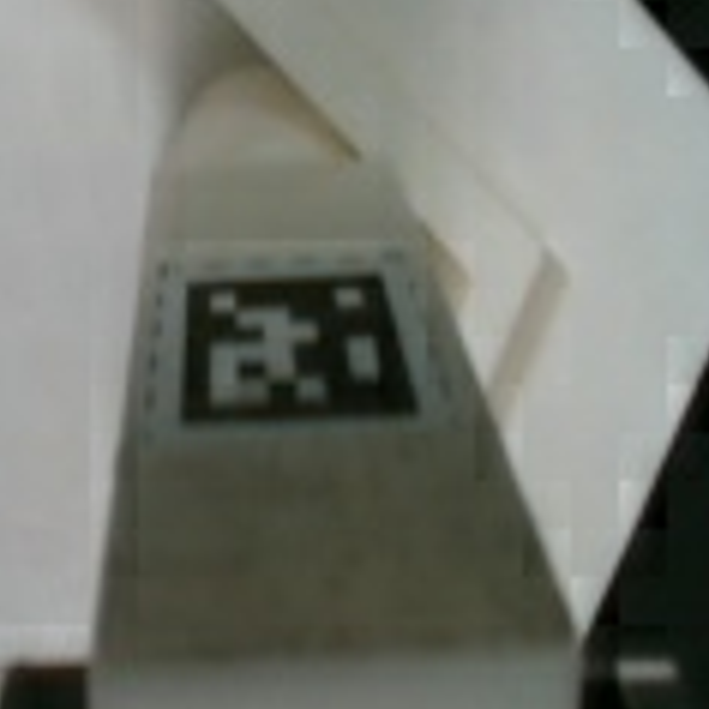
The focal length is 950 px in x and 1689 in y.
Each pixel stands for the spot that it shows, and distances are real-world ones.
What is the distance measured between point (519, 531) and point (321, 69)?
0.056m

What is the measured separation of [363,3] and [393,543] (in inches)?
2.25

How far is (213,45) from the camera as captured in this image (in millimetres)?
139

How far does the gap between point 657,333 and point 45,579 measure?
9.6 cm

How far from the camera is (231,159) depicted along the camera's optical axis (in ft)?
0.411

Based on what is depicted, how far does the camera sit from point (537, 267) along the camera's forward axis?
0.414ft

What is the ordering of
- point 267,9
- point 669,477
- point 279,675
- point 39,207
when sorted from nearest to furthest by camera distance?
point 279,675 → point 267,9 → point 39,207 → point 669,477

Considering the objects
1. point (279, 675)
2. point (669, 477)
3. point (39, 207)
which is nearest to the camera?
point (279, 675)

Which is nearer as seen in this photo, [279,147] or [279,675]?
[279,675]

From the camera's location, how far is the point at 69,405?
14.8 cm

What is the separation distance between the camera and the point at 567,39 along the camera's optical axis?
120 millimetres

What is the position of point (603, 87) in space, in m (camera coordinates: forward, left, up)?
(0.122, -0.031, 0.019)

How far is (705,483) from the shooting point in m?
0.169

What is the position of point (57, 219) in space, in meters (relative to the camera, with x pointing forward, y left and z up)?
(0.141, 0.046, 0.012)

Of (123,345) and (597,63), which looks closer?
(597,63)

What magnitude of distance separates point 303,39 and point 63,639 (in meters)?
0.077

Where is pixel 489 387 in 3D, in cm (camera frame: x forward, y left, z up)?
(12.9, -1.8, -0.2)

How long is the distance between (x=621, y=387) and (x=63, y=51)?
0.083 meters

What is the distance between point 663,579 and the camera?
6.78 inches

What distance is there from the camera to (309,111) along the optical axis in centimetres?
12.4

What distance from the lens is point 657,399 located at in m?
0.133

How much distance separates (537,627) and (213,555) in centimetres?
2.1

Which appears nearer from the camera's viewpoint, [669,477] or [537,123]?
[537,123]
